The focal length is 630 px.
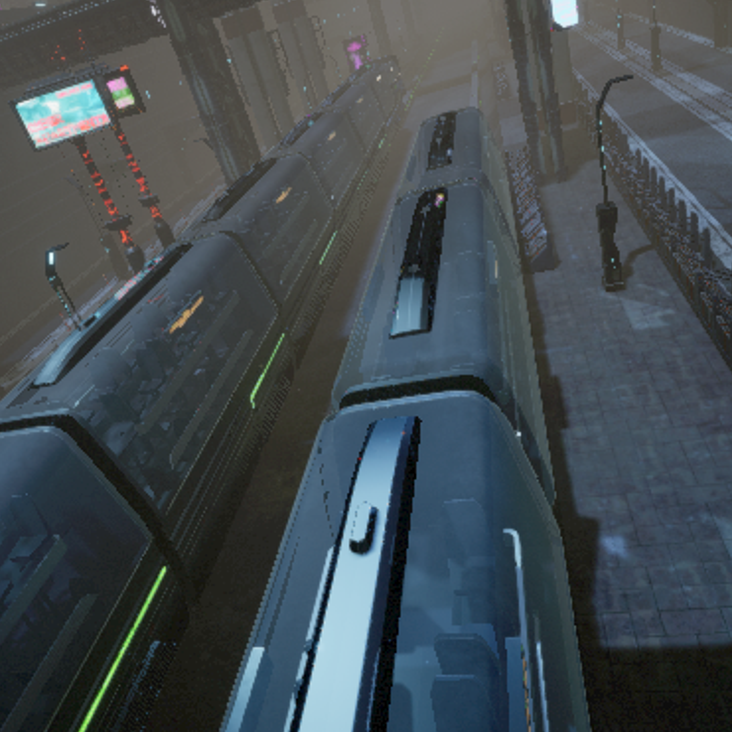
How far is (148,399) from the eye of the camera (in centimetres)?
1357

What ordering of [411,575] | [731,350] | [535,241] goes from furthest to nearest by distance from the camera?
[535,241]
[731,350]
[411,575]

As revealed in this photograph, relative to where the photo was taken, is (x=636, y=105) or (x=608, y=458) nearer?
(x=608, y=458)

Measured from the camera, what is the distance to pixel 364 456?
635 centimetres

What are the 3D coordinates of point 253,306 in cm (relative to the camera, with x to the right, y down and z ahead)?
(-320, -171, 1789)

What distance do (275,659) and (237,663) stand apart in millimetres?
776

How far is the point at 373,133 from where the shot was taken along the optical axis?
1495 inches

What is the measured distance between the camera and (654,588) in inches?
396

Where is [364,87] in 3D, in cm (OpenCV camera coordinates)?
(-13, -1685, 3752)

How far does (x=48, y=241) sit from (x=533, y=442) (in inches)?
1277

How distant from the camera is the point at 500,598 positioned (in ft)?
29.4

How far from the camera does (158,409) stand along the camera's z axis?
1232cm

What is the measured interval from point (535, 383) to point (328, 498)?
19.3 feet

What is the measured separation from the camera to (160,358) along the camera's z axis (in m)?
13.6

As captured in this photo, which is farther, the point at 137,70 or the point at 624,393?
the point at 137,70

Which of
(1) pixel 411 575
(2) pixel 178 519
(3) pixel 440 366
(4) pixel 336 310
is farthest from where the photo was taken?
(4) pixel 336 310

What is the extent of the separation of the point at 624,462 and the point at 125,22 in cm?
2545

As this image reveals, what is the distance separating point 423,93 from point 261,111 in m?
33.1

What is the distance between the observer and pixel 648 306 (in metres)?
16.8

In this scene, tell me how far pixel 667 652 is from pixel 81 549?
383 inches

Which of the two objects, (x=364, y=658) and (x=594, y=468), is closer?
(x=364, y=658)

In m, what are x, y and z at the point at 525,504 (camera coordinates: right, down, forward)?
(2.05, 1.76, 8.20)

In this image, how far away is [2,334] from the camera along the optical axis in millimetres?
30874
